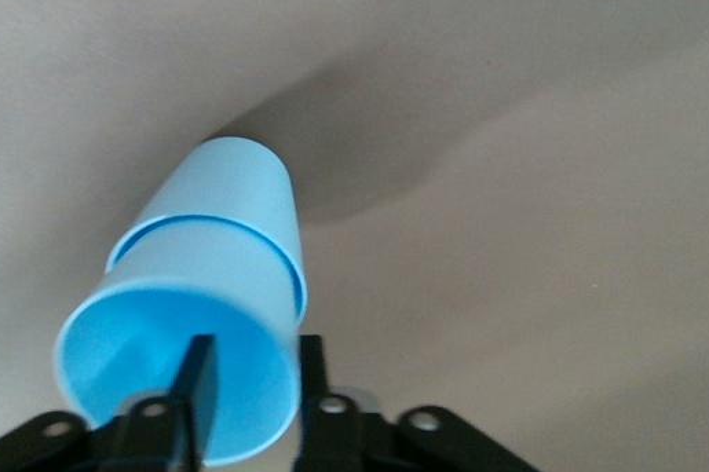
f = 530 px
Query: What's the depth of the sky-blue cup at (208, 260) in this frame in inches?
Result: 5.7 in
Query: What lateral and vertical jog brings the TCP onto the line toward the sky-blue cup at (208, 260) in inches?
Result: 0.5 in to the left / 1.4 in up
